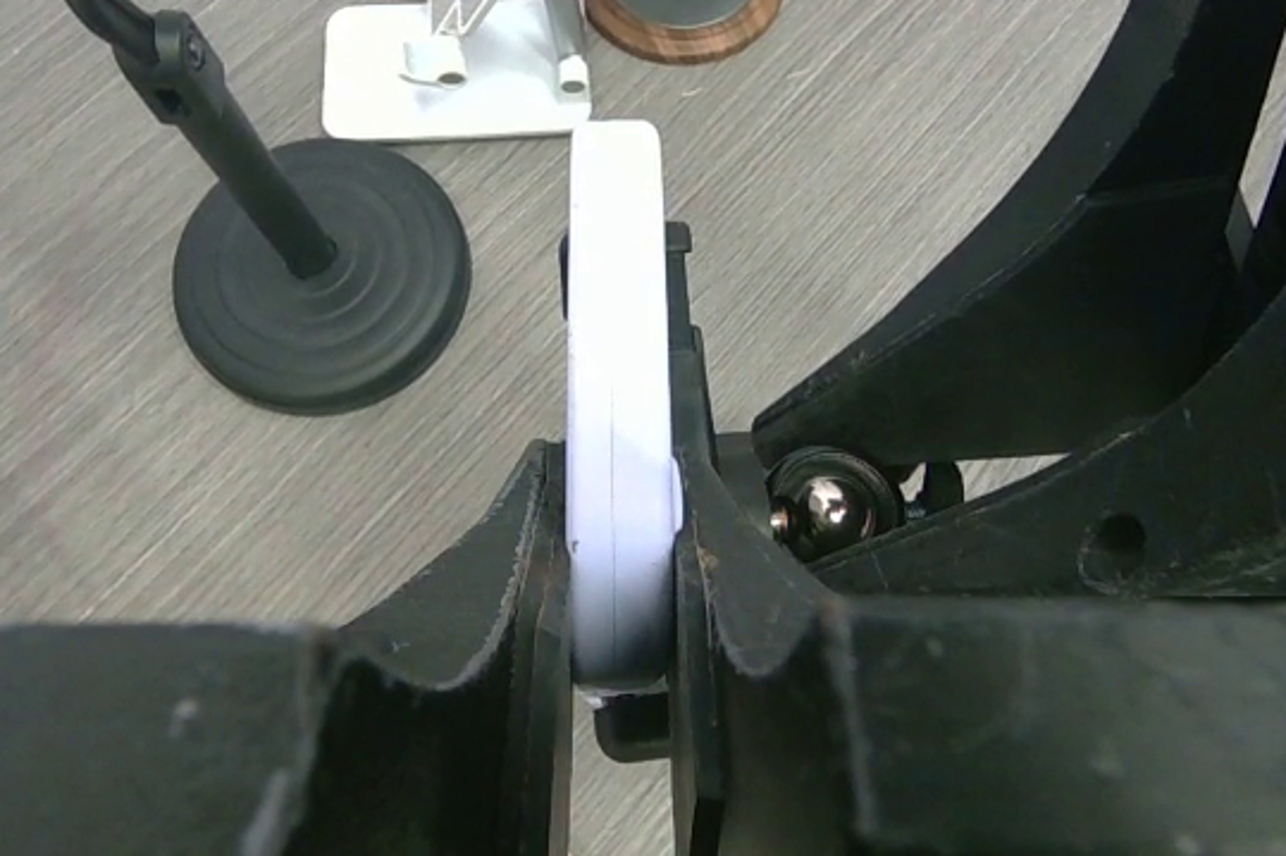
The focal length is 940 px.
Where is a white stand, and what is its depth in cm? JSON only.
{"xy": [621, 468], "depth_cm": 10.5}
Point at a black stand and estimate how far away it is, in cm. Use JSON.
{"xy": [323, 258], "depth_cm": 34.1}
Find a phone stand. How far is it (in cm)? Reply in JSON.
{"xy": [461, 63], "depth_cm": 34.2}
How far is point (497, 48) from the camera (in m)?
0.39
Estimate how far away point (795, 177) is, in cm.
38.6
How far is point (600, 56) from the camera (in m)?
0.40
